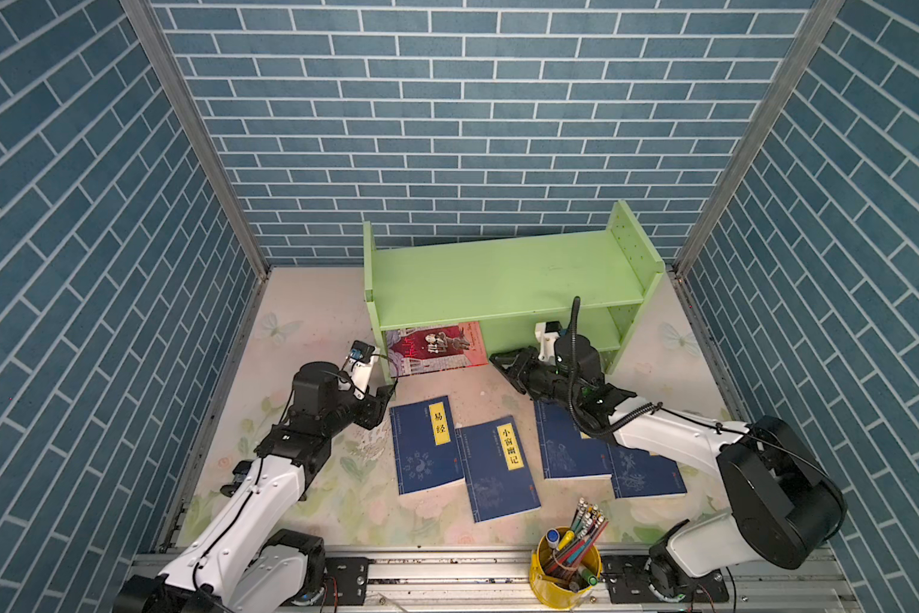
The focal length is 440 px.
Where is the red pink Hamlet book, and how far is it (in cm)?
(421, 349), 90.8 cm
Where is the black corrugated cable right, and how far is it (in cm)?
(605, 428), 65.8 cm
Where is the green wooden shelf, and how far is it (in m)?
(505, 284), 0.837 m
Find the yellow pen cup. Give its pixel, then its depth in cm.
(565, 566), 68.9 cm
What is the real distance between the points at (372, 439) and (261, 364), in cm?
34.5
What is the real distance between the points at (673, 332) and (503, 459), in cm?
56.4
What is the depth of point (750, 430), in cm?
49.4
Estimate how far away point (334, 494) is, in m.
0.855
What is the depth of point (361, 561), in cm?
76.6
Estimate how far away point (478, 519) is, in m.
0.814
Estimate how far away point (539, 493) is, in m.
0.851
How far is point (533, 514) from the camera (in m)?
0.828
